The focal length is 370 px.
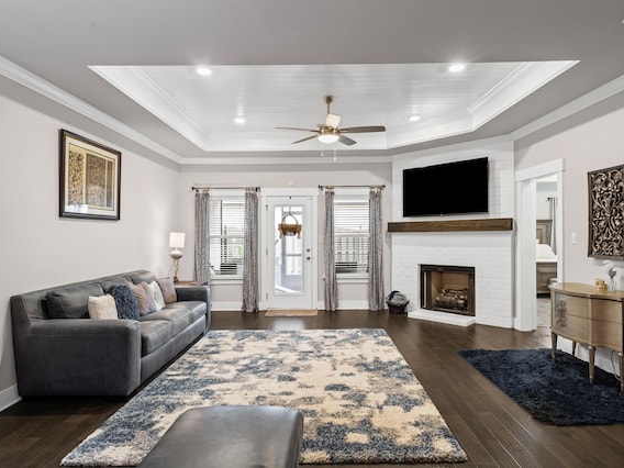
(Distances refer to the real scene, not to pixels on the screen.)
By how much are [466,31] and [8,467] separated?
3.89m

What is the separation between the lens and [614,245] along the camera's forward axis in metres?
3.31

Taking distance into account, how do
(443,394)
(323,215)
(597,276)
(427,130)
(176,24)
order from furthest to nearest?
1. (323,215)
2. (427,130)
3. (597,276)
4. (443,394)
5. (176,24)

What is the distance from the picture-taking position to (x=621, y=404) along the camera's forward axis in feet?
8.97

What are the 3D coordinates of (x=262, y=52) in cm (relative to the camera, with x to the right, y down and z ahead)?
(-37, -137, 280)

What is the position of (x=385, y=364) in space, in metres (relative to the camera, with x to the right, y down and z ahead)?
(0.74, 1.31, 3.68)

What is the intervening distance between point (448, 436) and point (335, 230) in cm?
458

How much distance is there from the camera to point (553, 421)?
8.28 feet

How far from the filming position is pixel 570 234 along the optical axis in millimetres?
3959

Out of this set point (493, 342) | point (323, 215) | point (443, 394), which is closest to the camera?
point (443, 394)

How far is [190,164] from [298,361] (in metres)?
4.36

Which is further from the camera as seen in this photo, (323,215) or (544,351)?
(323,215)

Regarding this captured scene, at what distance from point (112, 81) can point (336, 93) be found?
228 centimetres

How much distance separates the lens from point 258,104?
470 cm

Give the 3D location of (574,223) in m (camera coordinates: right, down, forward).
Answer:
(2.87, -0.11, 3.91)

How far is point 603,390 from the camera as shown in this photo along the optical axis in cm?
299

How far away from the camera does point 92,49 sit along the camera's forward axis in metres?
2.77

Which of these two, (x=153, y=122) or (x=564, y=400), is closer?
(x=564, y=400)

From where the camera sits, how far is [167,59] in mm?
2934

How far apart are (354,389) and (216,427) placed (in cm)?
169

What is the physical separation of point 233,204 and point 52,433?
4601mm

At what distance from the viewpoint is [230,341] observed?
15.2ft

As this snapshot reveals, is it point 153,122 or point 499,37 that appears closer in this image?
point 499,37
